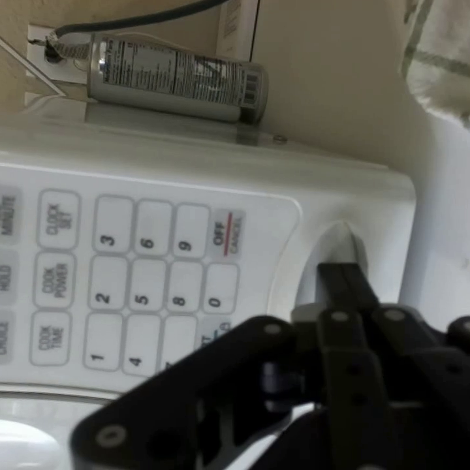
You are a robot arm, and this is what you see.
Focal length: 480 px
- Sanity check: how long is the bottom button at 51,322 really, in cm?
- 1.8cm
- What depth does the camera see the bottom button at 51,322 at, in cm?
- 15.2cm
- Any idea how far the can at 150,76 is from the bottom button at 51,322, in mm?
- 339mm
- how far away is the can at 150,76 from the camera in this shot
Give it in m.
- 0.440m
